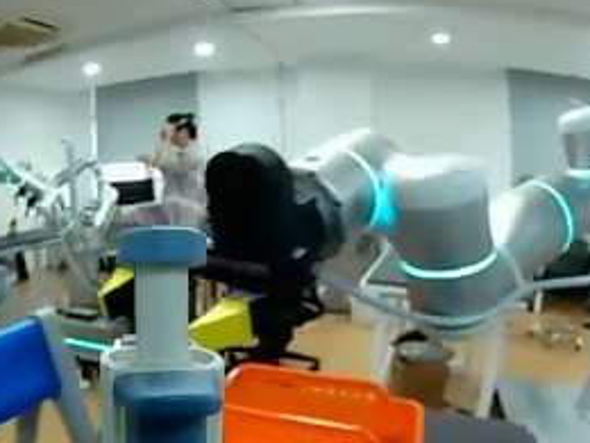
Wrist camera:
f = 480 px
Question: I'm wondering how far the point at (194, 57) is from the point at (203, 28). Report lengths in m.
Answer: 1.091 meters

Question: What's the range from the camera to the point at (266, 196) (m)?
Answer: 0.354 meters

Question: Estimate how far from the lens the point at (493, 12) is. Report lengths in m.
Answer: 3.437 meters

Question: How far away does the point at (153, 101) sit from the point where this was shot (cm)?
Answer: 599.7 centimeters

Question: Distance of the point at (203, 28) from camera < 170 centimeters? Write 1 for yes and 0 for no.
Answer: 0

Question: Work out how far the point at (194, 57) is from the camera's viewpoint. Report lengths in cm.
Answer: 511.0 centimeters

